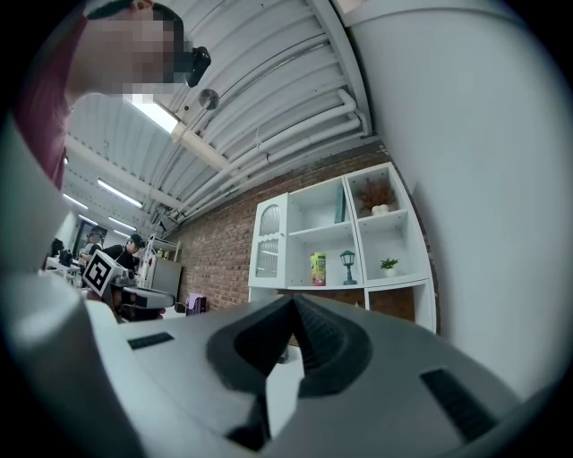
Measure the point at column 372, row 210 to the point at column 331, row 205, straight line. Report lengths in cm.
35.7
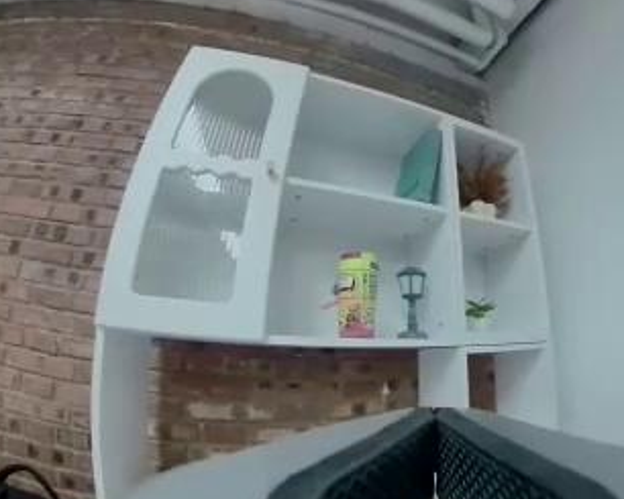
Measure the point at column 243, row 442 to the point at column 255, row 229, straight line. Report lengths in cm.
57.0
